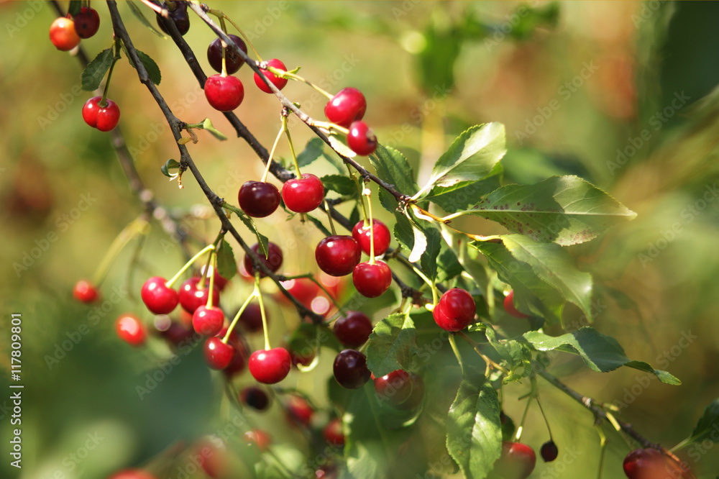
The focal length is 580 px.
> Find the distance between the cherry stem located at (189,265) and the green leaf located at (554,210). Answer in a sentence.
A straight line from the cherry stem located at (189,265) to the green leaf located at (554,210) would be 16.2 cm long.
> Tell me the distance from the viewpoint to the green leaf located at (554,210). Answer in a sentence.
The range from the camera to the green leaf located at (554,210) is 22.3 cm.
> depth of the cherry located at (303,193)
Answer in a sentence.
In this image, the depth of the cherry located at (303,193) is roughly 23.0 cm.
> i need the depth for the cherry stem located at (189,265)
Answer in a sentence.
The photo places the cherry stem located at (189,265) at a depth of 27.0 cm.
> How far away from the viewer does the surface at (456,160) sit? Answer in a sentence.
Looking through the camera, the surface at (456,160) is about 24.3 cm away.
